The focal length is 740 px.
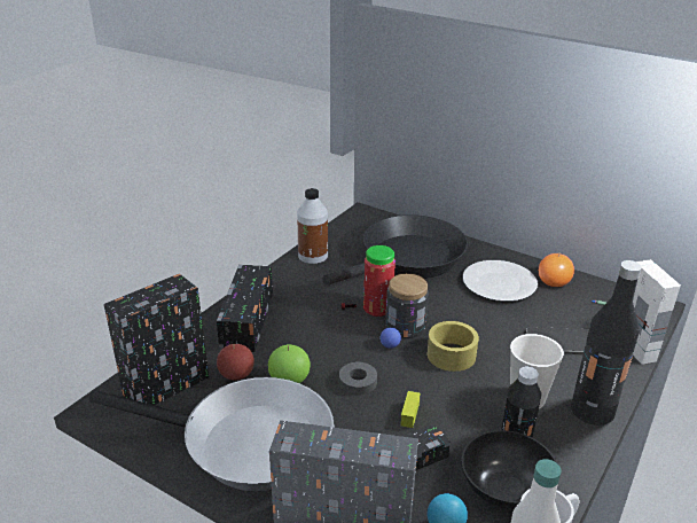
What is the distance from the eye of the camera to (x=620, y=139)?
1.51 metres

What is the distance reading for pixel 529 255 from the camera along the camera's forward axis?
1.75 m

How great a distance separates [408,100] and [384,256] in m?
0.46

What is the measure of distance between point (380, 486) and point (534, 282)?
2.562 ft

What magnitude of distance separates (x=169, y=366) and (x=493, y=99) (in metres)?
0.89

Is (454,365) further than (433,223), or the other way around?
(433,223)

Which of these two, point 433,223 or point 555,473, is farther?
point 433,223

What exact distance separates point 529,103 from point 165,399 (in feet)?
3.12

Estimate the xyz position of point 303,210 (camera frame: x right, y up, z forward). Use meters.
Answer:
(-0.100, 0.112, 1.651)

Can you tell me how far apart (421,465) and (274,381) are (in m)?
0.30

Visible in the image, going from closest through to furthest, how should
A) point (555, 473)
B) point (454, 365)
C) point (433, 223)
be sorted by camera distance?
point (555, 473) → point (454, 365) → point (433, 223)

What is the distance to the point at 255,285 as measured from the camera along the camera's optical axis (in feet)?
4.92

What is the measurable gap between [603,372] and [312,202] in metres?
0.73

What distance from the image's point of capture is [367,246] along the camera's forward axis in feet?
5.60

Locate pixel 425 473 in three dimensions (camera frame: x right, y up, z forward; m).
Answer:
(0.123, -0.337, 1.173)

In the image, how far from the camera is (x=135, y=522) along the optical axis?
7.131ft

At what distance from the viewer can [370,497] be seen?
994 millimetres

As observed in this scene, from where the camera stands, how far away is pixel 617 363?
119.5cm

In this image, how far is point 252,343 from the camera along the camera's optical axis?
141.7 cm

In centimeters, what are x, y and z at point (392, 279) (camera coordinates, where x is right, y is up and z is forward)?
(8.7, -3.5, 145.9)

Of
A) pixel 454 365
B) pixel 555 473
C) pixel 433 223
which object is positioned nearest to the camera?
pixel 555 473

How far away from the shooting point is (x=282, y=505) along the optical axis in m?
1.03
